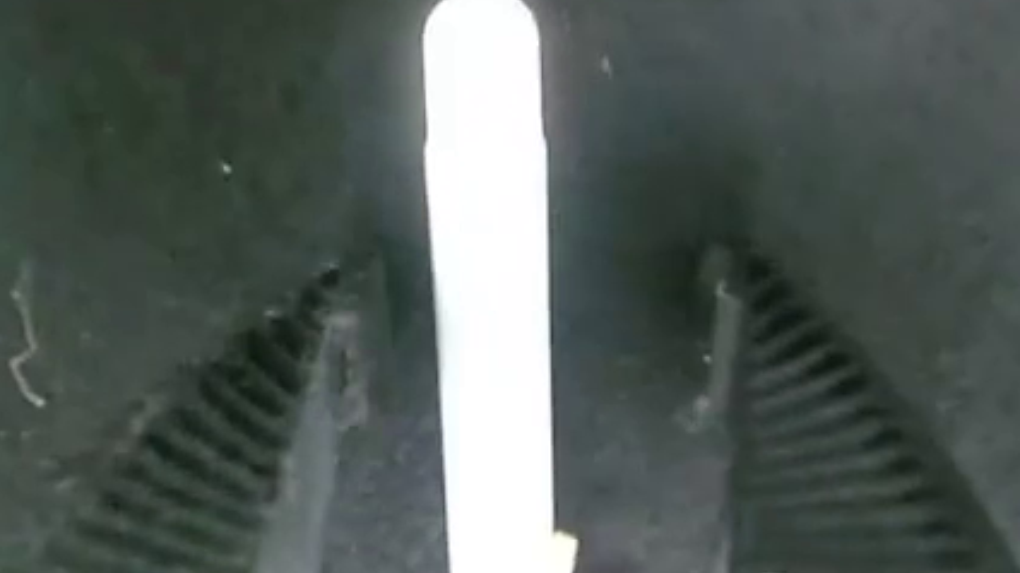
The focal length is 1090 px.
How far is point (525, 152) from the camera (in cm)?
12.0
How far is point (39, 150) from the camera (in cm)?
11.9
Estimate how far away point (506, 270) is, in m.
0.125
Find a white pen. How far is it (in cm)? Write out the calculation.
Pixel: (489, 205)
Edges: (438, 364), (548, 357)
Size in pixels = √((548 − 438)² + (364 − 357)²) = 110 px
True size ≈ 1.3 cm
Depth = focal length × true size ÷ size in pixels = 1090 × 1.3 ÷ 110 = 12.9 cm
